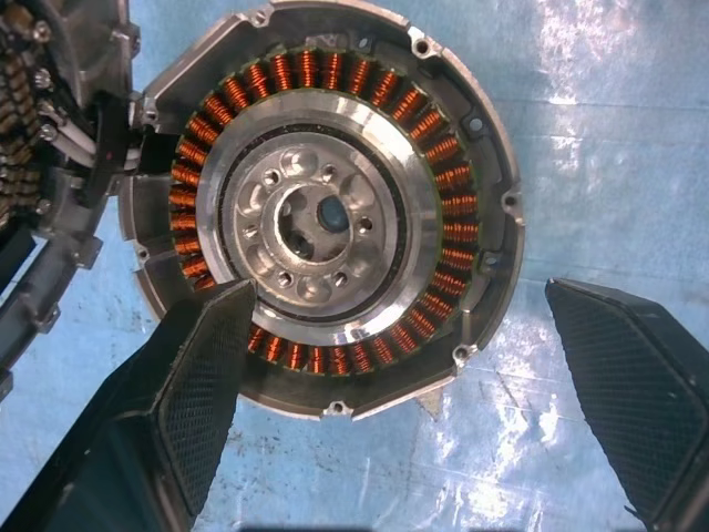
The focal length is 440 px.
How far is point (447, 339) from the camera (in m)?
0.103
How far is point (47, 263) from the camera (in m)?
0.089
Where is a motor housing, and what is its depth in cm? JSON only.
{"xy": [334, 212], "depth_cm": 10.5}
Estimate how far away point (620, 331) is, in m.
0.074
